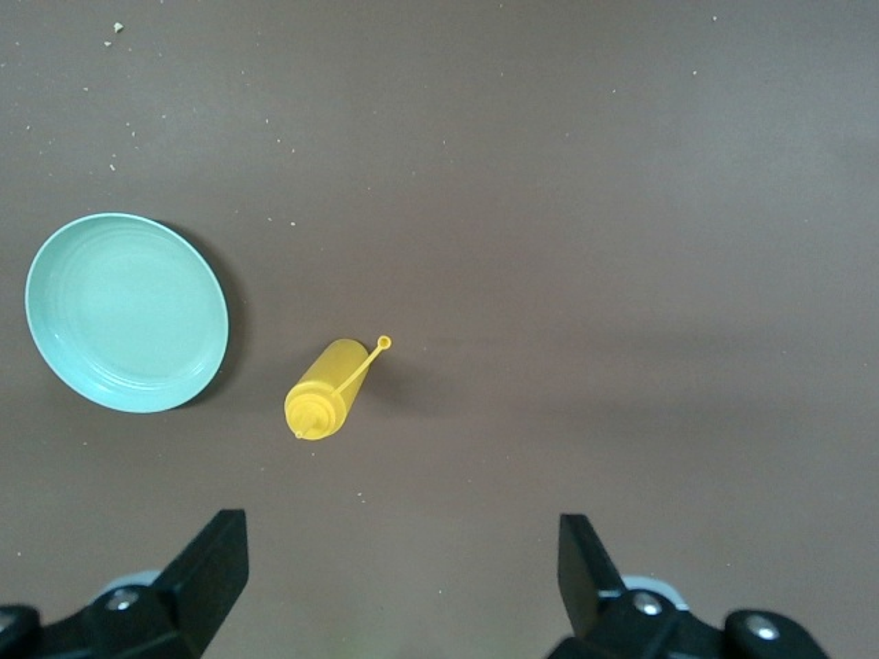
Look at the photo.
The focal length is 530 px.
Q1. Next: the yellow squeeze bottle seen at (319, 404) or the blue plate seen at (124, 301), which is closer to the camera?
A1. The yellow squeeze bottle

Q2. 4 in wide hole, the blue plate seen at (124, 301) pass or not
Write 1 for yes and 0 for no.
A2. 0

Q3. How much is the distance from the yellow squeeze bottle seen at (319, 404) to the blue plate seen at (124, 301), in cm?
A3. 28.0 cm

